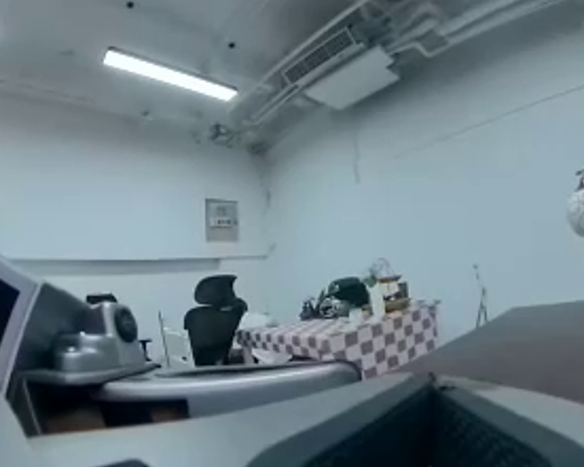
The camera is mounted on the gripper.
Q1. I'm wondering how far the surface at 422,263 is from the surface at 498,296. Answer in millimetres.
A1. Approximately 745 mm.

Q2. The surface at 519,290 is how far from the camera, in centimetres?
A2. The depth is 190.5 cm.

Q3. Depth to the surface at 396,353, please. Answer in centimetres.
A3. Depth: 156.5 cm.

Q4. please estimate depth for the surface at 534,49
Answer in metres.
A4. Depth: 1.759 m.

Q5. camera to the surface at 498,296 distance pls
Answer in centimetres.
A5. Its depth is about 204.1 cm.

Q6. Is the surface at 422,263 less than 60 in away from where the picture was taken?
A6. no

